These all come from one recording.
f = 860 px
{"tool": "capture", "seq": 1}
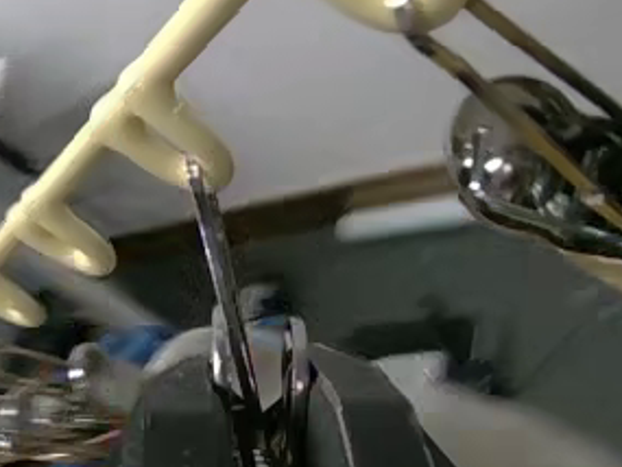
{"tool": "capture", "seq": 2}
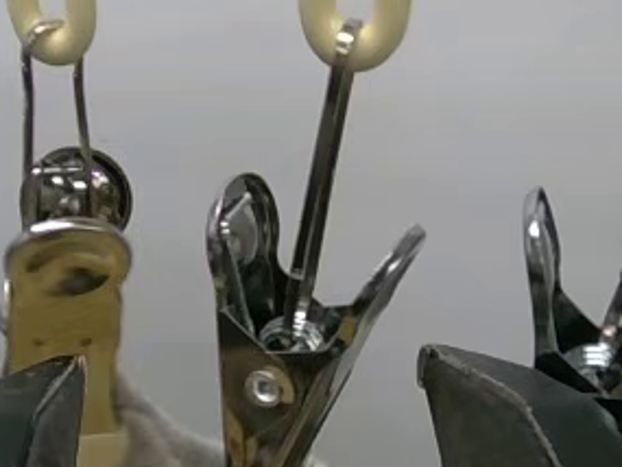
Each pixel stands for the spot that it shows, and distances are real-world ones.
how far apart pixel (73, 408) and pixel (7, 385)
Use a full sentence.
A straight line from pixel (73, 408) to pixel (7, 385) would be 1.0cm long.
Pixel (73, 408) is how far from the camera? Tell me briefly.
The camera is separated from pixel (73, 408) by 9.4cm.
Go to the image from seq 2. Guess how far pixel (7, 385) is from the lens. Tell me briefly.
The z-distance from the camera to pixel (7, 385) is 8.7cm.
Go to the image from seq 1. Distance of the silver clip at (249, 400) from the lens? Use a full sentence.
The silver clip at (249, 400) lies at roughly 9.2cm from the camera.
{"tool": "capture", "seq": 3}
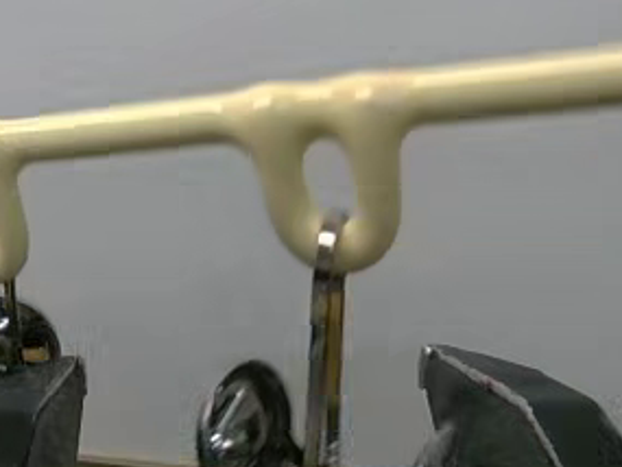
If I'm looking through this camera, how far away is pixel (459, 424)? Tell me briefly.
Pixel (459, 424) is at a depth of 9.8cm.
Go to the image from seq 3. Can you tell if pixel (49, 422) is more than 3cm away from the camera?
yes
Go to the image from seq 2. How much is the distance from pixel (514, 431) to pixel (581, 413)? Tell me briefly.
As the crow flies, pixel (514, 431) to pixel (581, 413) is 0.6cm.
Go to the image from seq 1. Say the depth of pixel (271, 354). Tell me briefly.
Pixel (271, 354) is at a depth of 9.7cm.
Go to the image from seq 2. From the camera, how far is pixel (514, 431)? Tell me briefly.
The range from the camera to pixel (514, 431) is 8.5cm.
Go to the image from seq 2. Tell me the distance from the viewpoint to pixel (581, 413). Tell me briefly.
The camera depth at pixel (581, 413) is 8.5cm.
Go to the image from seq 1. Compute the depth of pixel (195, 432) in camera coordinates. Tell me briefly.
Pixel (195, 432) has a depth from the camera of 7.6cm.
